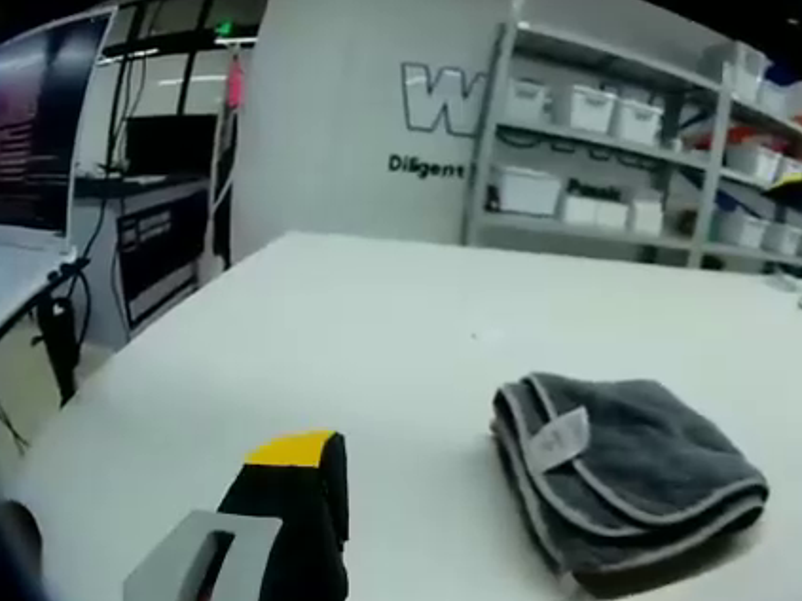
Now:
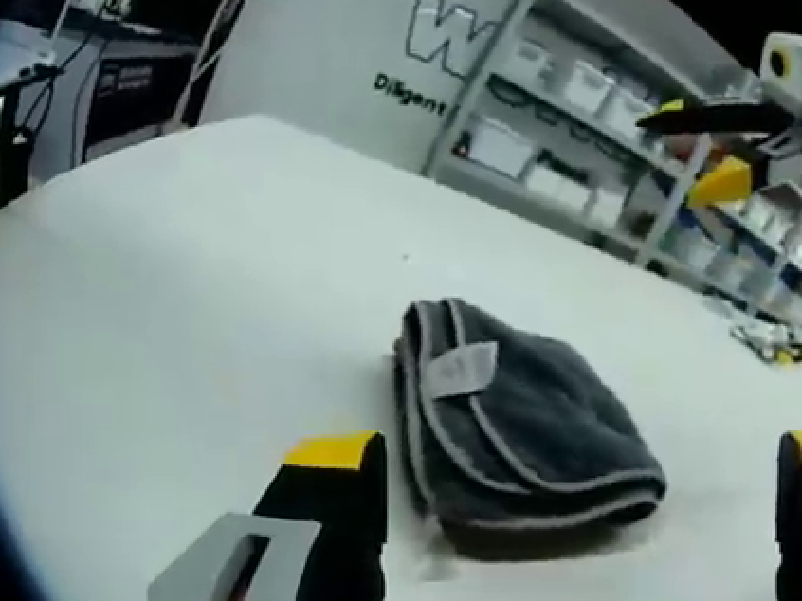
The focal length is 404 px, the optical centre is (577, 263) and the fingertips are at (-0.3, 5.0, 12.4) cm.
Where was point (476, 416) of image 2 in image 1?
[583, 476]
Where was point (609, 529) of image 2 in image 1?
[723, 542]
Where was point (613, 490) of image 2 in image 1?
[719, 507]
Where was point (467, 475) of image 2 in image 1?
[588, 531]
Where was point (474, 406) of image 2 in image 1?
[579, 468]
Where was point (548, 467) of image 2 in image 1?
[656, 503]
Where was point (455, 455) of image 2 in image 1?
[574, 517]
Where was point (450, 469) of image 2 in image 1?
[571, 529]
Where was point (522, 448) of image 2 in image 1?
[630, 493]
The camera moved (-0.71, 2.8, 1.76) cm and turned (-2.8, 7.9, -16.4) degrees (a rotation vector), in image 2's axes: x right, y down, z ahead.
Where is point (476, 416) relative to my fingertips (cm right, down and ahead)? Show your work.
Same point in image 1: (583, 476)
Lens distortion: too large to triangulate
Depth by eye ≈ 22.9 cm
Right of the camera ≈ -6.1 cm
Down from the camera ≈ 9.3 cm
From the fingertips = (right, down, depth) - fingertips = (-6.1, 9.3, 22.9) - (-0.3, 5.0, 12.4) = (-5.8, 4.3, 10.5) cm
Between the fingers? no
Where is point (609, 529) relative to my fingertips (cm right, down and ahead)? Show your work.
Same point in image 1: (723, 542)
Lens distortion: too large to triangulate
Depth by eye ≈ 24.4 cm
Right of the camera ≈ 2.3 cm
Down from the camera ≈ 19.2 cm
From the fingertips = (right, down, depth) - fingertips = (2.3, 19.2, 24.4) - (-0.3, 5.0, 12.4) = (2.6, 14.2, 12.0) cm
Between the fingers? no
